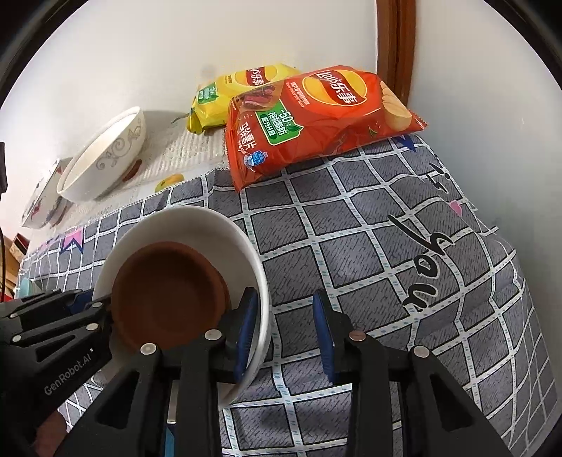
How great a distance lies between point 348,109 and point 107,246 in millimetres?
290

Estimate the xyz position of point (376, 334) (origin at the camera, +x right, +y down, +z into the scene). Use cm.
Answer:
(5.1, 5.3, 10.6)

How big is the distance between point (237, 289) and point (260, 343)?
0.049m

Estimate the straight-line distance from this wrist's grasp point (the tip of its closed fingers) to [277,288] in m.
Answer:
0.016

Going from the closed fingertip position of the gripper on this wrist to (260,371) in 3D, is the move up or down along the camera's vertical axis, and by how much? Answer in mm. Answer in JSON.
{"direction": "down", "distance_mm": 40}

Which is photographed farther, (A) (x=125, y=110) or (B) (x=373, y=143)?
(A) (x=125, y=110)

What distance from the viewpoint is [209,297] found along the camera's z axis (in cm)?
11.5

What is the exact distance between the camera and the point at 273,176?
200mm

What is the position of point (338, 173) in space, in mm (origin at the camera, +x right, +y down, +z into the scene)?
(50, -62, 190)

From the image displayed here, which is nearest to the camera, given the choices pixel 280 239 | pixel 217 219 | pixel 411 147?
pixel 217 219

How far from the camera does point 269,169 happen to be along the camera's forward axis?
0.168 metres

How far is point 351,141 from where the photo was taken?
6.87 inches

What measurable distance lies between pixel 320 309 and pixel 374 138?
6.53 inches

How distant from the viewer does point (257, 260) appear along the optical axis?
0.313ft

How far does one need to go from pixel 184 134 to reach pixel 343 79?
0.791 feet

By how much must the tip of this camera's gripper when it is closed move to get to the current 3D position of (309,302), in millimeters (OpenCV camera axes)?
(15, 4, 8)

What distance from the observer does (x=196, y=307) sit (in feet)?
0.381

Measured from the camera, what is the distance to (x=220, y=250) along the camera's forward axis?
128 mm

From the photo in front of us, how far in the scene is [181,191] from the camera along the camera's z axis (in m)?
0.198

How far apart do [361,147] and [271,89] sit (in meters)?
0.108

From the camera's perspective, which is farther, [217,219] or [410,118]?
[410,118]

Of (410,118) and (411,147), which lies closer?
(410,118)

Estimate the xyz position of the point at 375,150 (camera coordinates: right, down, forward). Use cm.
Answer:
(9.5, -9.3, 20.1)

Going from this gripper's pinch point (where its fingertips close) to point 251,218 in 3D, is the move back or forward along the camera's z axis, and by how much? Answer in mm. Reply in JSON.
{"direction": "forward", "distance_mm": 41}

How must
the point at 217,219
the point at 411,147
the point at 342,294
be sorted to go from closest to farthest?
the point at 217,219, the point at 342,294, the point at 411,147

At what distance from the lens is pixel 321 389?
0.107 metres

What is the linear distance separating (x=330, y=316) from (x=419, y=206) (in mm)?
127
